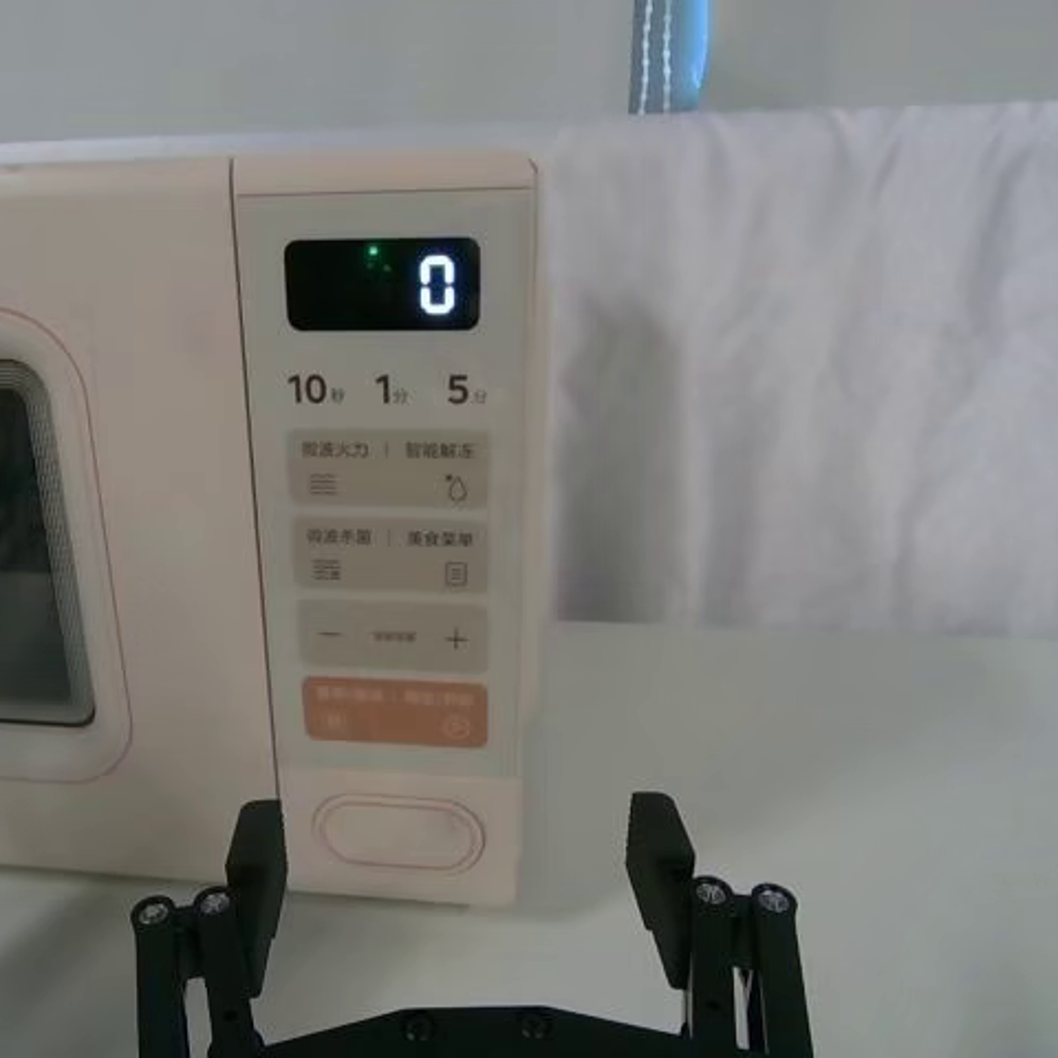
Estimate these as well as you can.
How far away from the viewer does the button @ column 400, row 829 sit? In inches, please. 11.6 inches
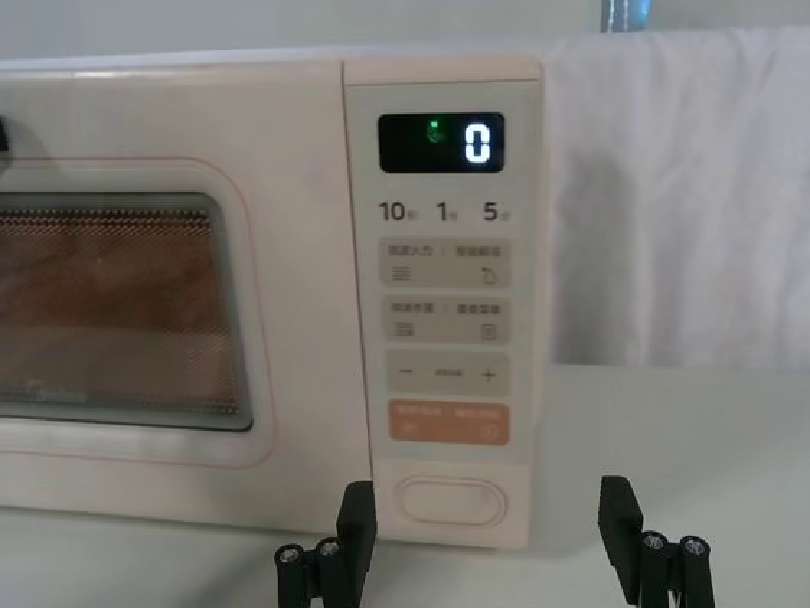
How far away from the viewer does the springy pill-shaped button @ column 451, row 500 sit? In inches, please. 11.6 inches
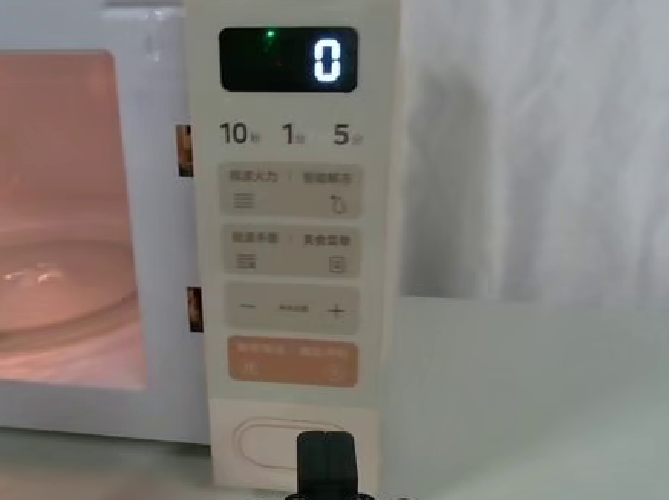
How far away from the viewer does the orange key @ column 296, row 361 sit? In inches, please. 10.8 inches
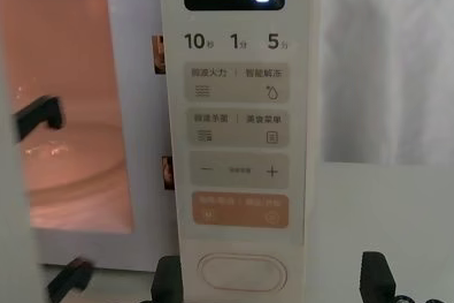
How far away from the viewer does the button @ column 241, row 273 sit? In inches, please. 11.6 inches
